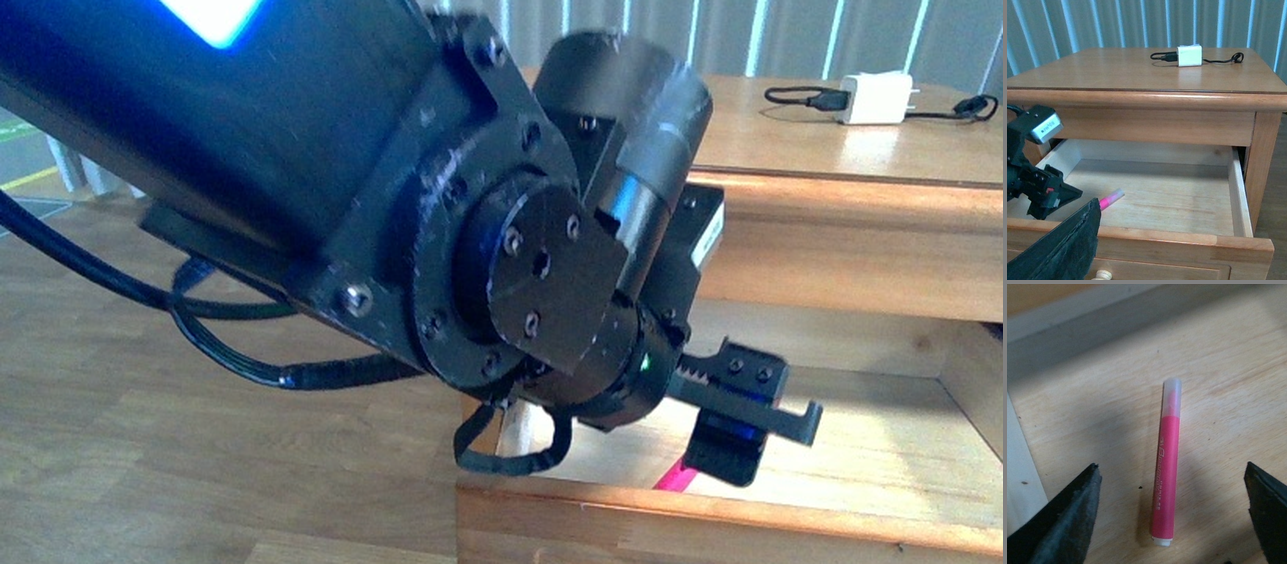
- the drawer seen at (1239, 195) ahead of fingertips along the tool axis: 19.7 centimetres
- the drawer seen at (1239, 195) left/right of gripper: right
